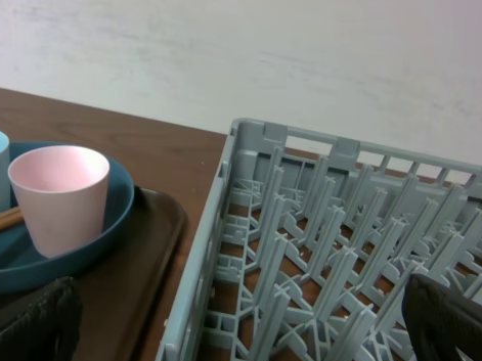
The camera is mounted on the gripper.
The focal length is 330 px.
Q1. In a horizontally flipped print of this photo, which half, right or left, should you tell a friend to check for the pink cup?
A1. Right

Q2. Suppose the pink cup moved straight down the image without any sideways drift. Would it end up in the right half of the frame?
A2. No

